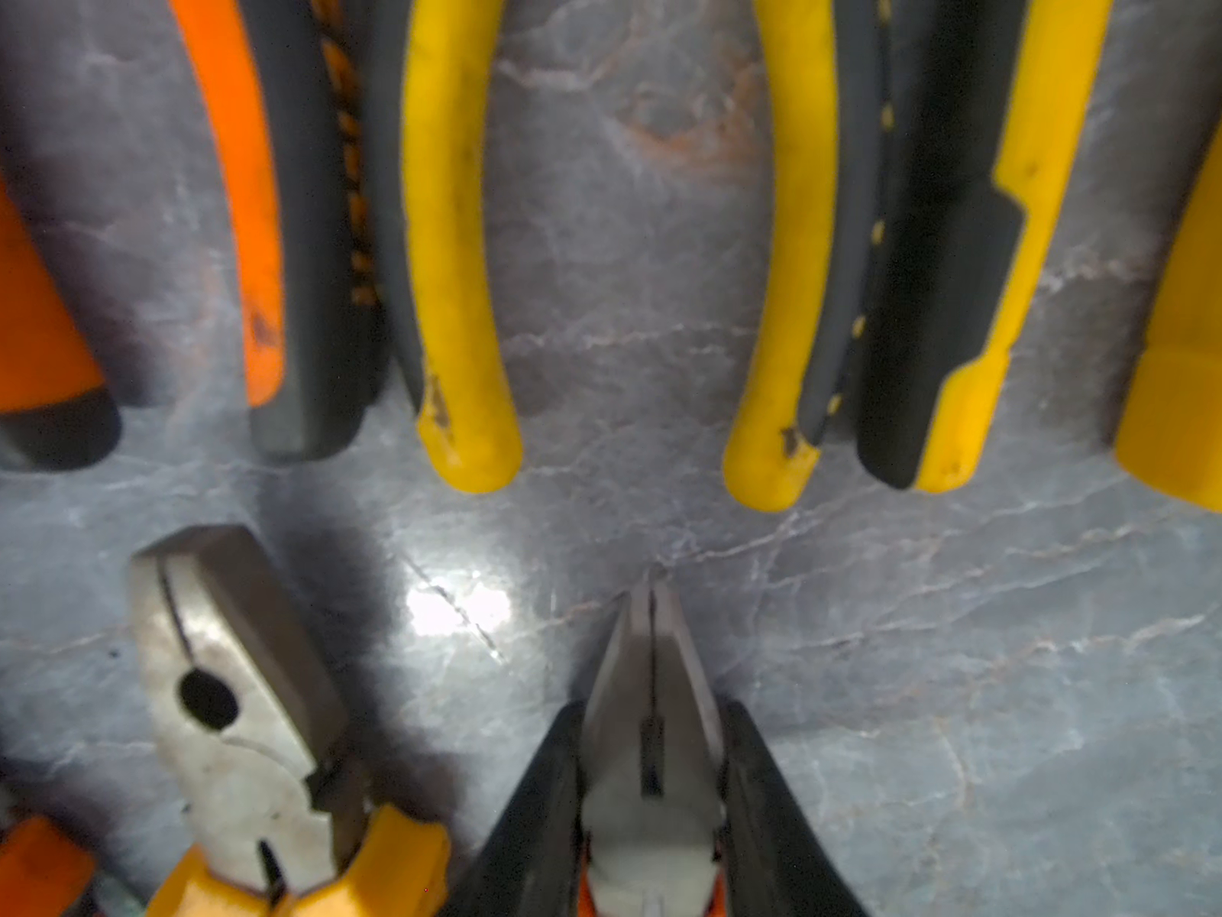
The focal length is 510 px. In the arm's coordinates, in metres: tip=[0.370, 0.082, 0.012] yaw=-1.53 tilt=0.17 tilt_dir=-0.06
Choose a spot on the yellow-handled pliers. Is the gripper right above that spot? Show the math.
Yellow-handled pliers: pixel (293, 851)
Going straight down, the gripper lands at: (649, 738)
Gap right in the image ≈ -0.058 m
Gap up in the image ≈ -0.008 m
Image right, in the arm's axes = (cos(yaw), sin(yaw)) = (cos(-1.53), sin(-1.53)) = (0.041, -0.999)
Image up, in the arm's axes = (-sin(yaw), cos(yaw)) = (0.999, 0.041)
Move = gap right × image right + gap up × image up = -0.058 × (0.041, -0.999) + (-0.008) × (0.999, 0.041) = (-0.010, 0.058) m
Target = tip + move = (0.370, 0.082) + (-0.010, 0.058) = (0.360, 0.140) m
Distance to move = √((-0.010)² + 0.058²) = 0.059 m
Lined up (within 0.02 m)? 0.059 ≥ 0.02, so no
